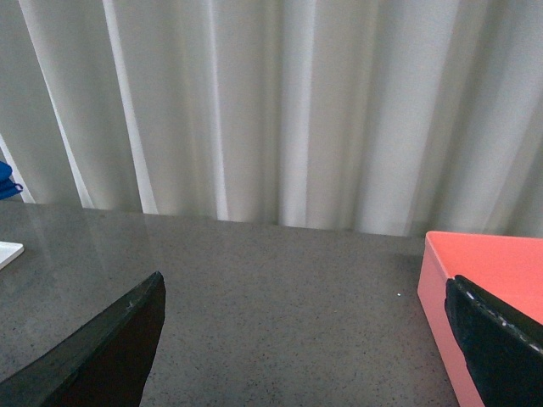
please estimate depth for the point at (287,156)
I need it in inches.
I'd say 24.7 inches.

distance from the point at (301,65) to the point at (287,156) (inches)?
That's roughly 6.4 inches.

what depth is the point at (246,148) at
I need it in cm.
63.6 centimeters.

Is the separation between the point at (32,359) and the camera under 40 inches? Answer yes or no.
yes

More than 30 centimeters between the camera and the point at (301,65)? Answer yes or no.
yes

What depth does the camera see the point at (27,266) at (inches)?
Close to 22.7 inches.

